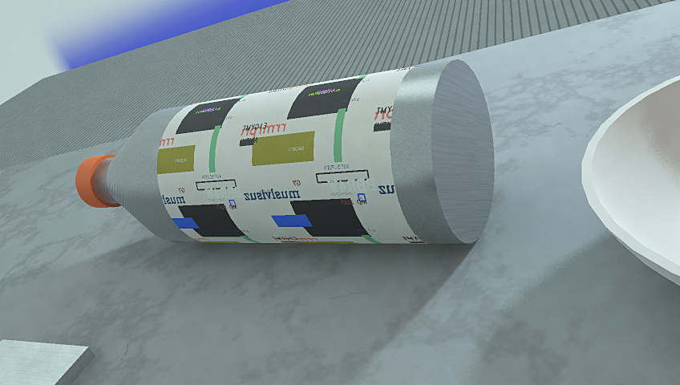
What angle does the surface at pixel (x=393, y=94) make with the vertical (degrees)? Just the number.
70
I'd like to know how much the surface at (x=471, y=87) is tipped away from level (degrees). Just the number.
90
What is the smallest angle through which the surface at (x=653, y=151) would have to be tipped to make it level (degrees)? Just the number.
45
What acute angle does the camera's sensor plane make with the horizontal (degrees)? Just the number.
62
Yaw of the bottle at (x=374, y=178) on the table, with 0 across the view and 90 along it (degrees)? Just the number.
26
